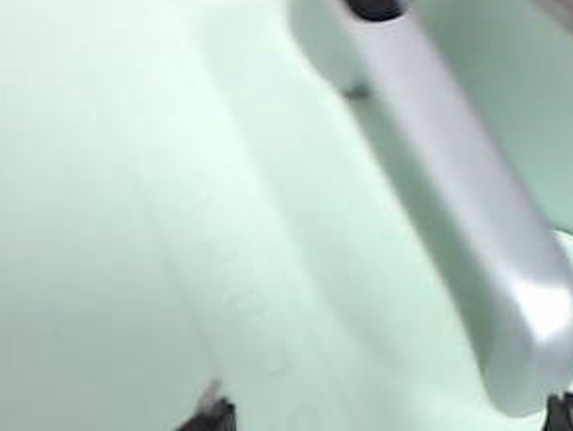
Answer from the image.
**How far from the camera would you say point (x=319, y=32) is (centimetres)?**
26.9 centimetres.

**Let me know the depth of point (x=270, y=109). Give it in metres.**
0.273 metres.

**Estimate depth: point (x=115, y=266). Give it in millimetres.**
242 millimetres.

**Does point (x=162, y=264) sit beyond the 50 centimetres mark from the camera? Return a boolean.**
False

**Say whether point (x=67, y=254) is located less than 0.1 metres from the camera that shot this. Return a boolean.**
False

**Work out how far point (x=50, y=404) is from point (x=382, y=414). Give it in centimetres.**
8.1 centimetres.

